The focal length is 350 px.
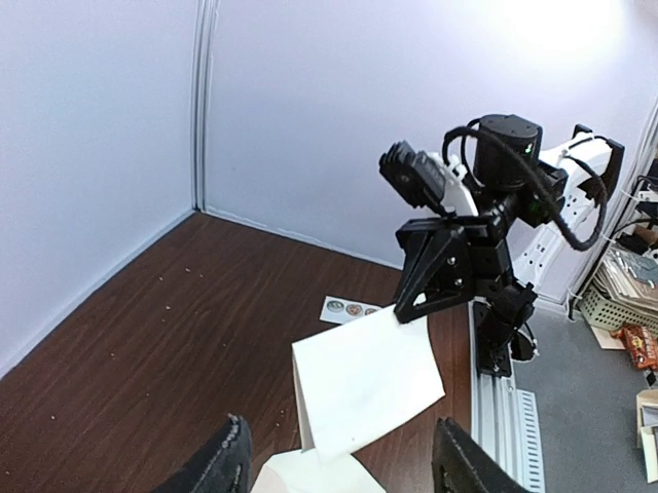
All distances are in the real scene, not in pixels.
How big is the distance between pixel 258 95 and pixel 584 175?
67.0 cm

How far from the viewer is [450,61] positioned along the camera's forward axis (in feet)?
1.904

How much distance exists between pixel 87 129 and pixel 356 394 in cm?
60.5

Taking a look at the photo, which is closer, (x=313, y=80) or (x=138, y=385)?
(x=138, y=385)

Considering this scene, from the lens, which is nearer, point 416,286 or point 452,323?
point 416,286

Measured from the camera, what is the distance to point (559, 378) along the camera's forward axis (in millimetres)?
553

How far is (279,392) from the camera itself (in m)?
0.469

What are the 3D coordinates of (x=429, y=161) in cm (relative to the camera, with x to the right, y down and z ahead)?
(6.8, -7.1, 24.5)

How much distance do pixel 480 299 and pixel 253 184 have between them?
0.609 m

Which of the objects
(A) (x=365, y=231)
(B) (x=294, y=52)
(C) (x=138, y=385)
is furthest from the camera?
(A) (x=365, y=231)

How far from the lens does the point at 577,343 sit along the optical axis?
25.25 inches

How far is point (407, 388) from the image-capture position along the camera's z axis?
0.249m

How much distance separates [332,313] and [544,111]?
1.916 feet

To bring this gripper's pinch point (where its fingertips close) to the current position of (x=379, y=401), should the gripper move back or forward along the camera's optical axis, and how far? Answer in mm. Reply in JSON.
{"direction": "forward", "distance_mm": 140}

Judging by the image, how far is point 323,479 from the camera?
0.368 meters

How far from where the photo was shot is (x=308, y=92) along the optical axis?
2.263ft

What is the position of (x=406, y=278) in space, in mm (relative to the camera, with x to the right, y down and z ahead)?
(53, 17, 264)

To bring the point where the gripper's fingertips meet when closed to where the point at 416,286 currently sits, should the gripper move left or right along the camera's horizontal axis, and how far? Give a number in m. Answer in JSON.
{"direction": "right", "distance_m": 0.058}

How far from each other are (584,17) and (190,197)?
102.0 centimetres

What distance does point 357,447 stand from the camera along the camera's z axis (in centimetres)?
21.9

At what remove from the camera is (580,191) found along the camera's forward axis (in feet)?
1.532

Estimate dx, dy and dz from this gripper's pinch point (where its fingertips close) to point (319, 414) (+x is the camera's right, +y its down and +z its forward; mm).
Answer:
(-13, 47, 112)

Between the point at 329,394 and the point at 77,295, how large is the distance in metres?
0.588

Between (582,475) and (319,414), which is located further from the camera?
(582,475)

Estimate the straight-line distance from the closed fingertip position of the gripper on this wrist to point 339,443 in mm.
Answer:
139

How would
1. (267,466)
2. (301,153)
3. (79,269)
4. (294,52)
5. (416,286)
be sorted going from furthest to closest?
(301,153)
(294,52)
(79,269)
(267,466)
(416,286)

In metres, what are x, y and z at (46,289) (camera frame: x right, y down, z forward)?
(-0.511, 0.057, 0.458)
